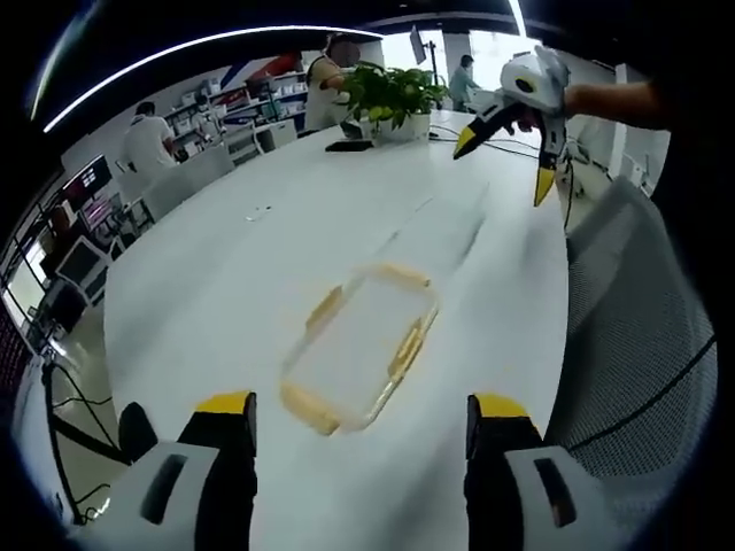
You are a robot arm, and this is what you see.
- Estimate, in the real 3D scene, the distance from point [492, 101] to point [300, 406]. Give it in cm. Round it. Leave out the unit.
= 42
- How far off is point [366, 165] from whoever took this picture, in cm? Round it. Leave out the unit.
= 61
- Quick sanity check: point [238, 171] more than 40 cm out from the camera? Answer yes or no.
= Yes
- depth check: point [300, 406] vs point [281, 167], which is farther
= point [281, 167]
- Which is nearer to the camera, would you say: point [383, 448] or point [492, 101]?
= point [383, 448]
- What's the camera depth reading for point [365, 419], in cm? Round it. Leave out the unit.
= 19
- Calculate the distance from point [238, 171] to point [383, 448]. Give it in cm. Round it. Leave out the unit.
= 107
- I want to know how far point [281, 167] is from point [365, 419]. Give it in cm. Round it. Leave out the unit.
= 82
